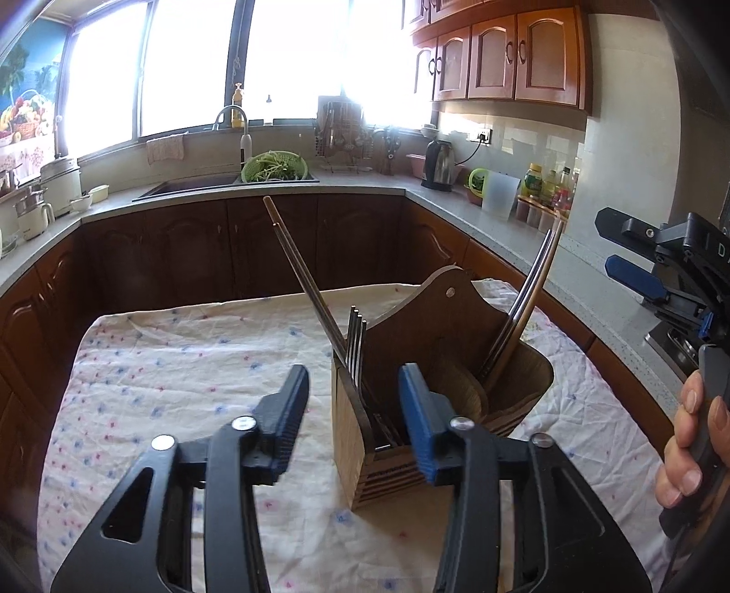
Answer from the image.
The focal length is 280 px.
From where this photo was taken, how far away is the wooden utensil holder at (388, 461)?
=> about 0.132 meters
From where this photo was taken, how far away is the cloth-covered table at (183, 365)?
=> about 0.298 meters
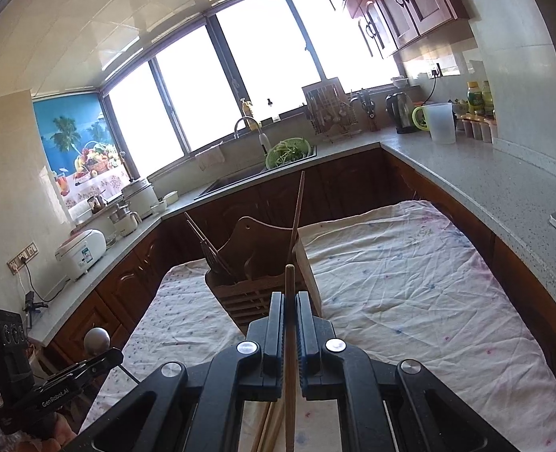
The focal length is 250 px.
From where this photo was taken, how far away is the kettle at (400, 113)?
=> about 1.086 meters
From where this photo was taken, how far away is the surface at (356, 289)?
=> about 0.400 meters
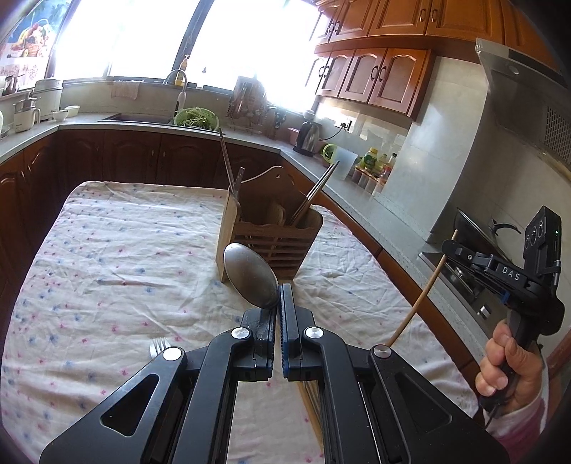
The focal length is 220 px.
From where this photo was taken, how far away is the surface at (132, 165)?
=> about 1.011 meters
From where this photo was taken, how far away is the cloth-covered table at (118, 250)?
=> about 0.310 meters
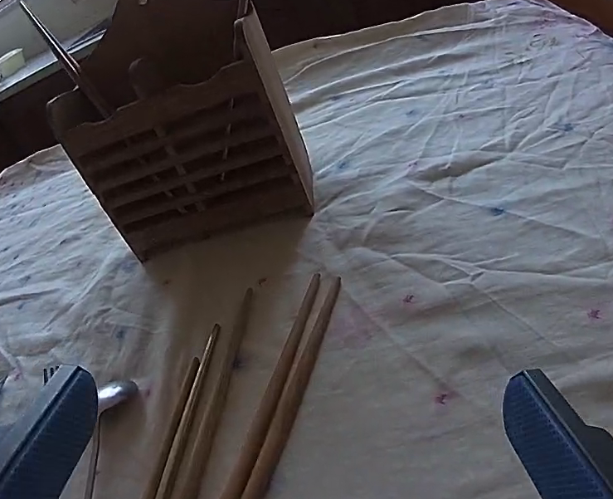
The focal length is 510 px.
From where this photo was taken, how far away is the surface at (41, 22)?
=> about 1.671 meters
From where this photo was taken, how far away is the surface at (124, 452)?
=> about 0.240 meters
